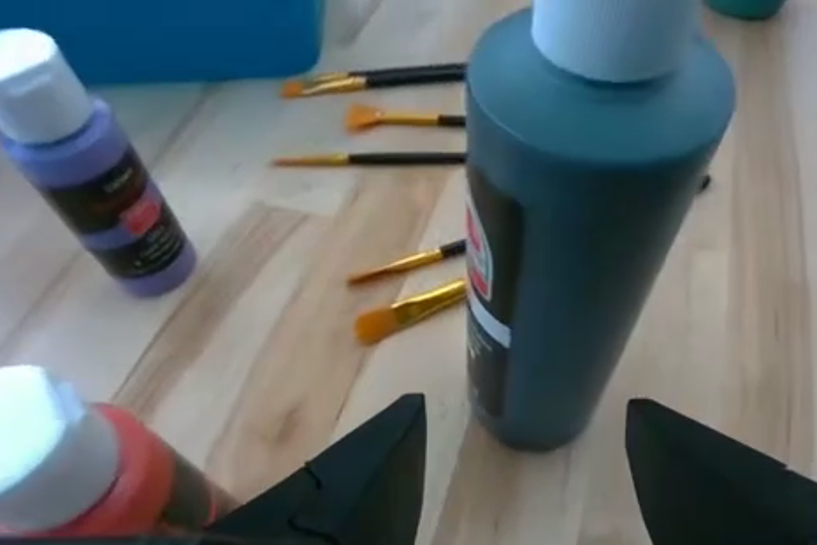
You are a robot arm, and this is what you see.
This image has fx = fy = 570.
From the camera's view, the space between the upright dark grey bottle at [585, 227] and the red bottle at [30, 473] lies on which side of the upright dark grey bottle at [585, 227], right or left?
left
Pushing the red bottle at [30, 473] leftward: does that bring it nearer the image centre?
no
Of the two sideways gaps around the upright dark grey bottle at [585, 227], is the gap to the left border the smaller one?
no
